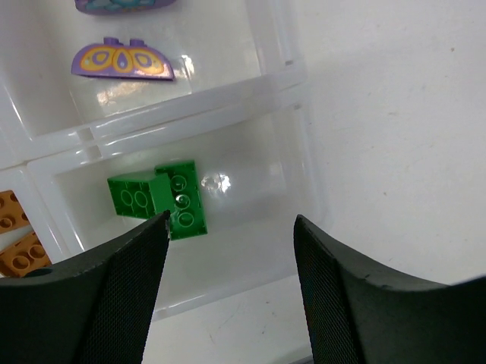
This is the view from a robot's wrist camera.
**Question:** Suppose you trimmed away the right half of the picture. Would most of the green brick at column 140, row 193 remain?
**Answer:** yes

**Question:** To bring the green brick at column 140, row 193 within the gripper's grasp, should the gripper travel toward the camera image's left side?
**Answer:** yes

